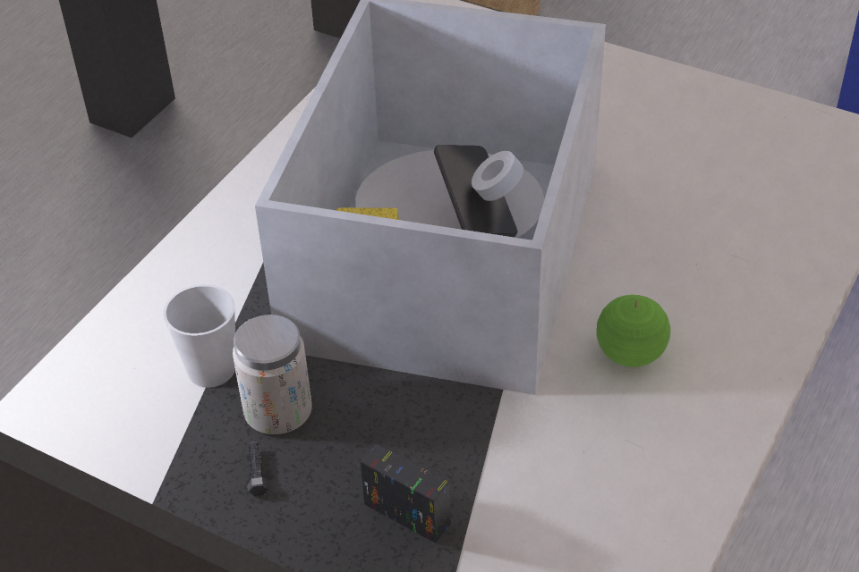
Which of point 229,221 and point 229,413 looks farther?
point 229,221

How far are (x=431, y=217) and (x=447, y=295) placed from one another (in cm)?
22.7

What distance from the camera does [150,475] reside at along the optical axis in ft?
4.791

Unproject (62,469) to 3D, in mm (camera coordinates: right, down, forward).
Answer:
(-263, 132, 991)

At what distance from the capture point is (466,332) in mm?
1481

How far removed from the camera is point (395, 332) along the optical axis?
1509 millimetres

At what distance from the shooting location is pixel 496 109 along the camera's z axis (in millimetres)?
1758

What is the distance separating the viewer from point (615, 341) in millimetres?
1508

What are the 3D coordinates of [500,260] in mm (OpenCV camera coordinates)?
(72, -26, 1394)

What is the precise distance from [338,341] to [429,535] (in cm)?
26.6

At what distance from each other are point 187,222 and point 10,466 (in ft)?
2.537

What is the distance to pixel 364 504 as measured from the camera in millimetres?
1424

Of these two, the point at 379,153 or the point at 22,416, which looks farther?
the point at 379,153

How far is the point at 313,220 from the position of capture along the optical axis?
1.420 m

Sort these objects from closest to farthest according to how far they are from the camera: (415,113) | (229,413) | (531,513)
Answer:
1. (531,513)
2. (229,413)
3. (415,113)

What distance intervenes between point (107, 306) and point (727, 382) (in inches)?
28.50

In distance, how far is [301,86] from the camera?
3.317 m
